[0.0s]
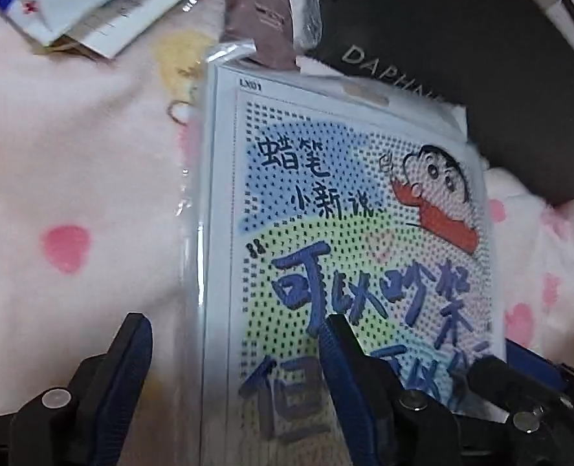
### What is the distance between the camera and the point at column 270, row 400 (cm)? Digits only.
13.1

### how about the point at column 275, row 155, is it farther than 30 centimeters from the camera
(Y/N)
N

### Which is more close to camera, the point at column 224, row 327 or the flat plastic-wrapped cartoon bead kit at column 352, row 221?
point at column 224, row 327

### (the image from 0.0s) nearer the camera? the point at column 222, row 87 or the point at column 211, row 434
point at column 211, row 434

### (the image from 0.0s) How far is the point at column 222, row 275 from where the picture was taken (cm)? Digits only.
13.3

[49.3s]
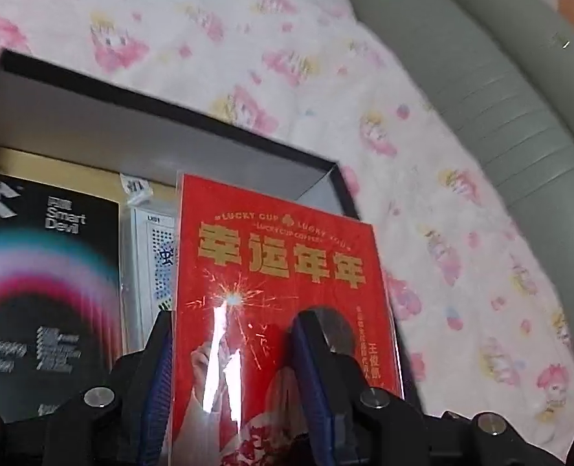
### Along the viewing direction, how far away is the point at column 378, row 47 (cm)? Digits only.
73.3

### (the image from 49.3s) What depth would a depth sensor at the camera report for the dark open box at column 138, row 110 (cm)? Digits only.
24.7

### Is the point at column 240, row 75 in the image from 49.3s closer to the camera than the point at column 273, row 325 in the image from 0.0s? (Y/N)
N

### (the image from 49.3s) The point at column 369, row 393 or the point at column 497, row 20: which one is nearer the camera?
point at column 369, row 393

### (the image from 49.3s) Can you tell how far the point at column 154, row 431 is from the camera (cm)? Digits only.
7.7

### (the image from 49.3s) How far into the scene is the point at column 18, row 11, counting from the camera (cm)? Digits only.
30.8

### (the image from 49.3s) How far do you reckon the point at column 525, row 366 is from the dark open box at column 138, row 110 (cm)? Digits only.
56.0

